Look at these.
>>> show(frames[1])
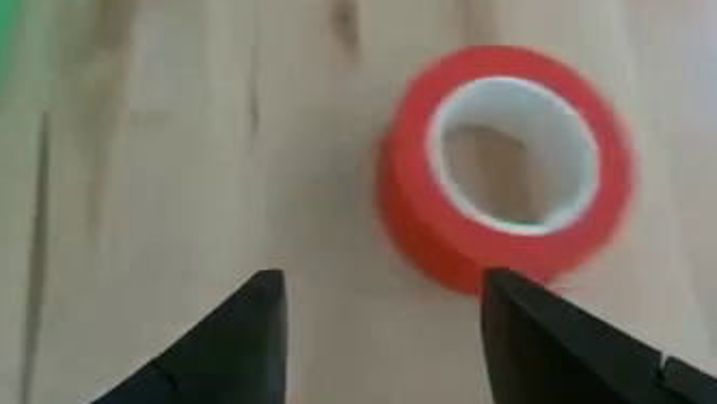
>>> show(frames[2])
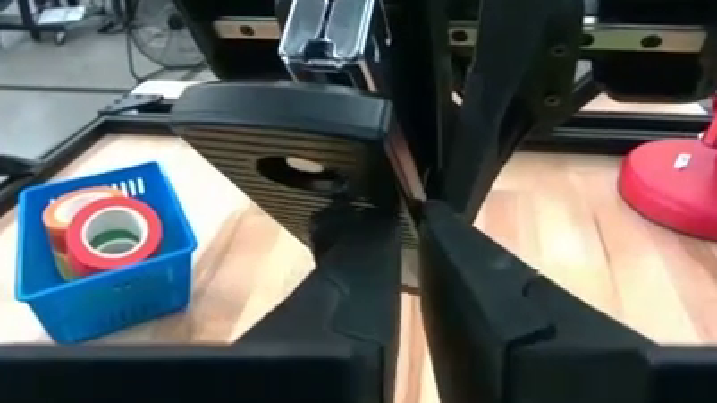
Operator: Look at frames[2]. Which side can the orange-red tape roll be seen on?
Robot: left
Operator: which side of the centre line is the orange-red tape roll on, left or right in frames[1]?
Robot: right
